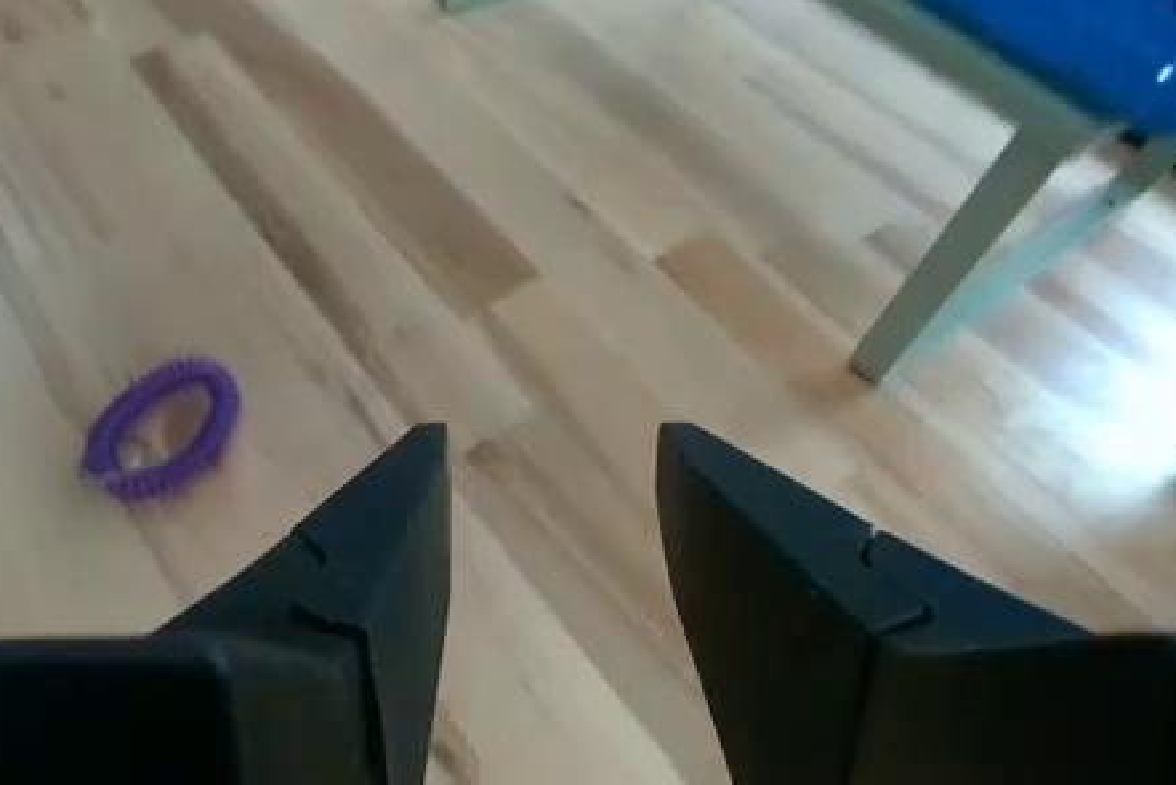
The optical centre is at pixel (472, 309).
1. From the gripper camera's point of view, where exactly is the purple coil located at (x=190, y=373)? Please answer with x, y, z in inches using the axes x right, y down, z forward.
-4.3, 1.0, 12.2
